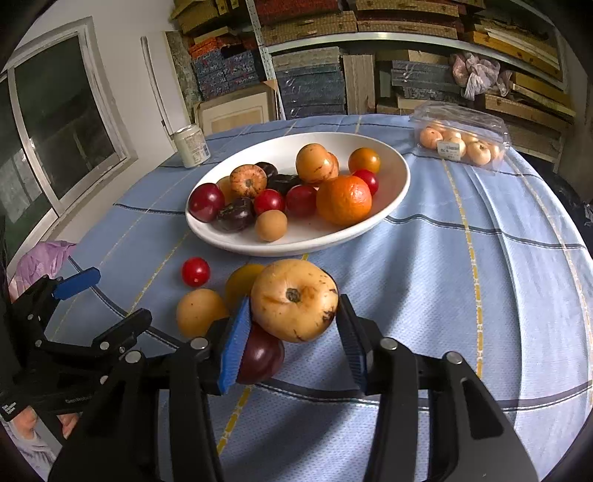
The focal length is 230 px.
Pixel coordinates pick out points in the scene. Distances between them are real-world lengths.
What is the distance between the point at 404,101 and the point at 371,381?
1294mm

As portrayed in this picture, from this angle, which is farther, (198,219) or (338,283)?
(198,219)

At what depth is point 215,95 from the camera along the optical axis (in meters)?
1.31

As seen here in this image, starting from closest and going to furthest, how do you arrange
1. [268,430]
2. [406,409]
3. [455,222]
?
[406,409]
[268,430]
[455,222]

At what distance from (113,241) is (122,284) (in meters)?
0.14

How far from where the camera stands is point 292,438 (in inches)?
3.79

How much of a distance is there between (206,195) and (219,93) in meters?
1.55

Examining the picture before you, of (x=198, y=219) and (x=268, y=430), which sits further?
(x=198, y=219)

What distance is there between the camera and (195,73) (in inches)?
47.57

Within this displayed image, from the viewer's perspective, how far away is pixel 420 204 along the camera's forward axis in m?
0.21

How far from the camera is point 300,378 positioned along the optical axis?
125mm

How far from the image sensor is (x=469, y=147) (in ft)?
0.83

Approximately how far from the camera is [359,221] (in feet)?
0.59

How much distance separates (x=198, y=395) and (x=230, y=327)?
0.04 meters

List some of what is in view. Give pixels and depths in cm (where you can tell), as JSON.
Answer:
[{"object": "plum", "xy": [261, 356], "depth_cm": 10.7}, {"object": "bowl", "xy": [237, 239]}, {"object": "apple", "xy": [294, 300], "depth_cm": 10.4}]

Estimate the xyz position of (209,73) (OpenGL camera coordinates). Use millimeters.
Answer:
(-592, 1212, -1197)

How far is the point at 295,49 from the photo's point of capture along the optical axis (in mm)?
933

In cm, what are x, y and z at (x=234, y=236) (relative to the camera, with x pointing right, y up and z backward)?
(-5.7, 0.8, -21.7)
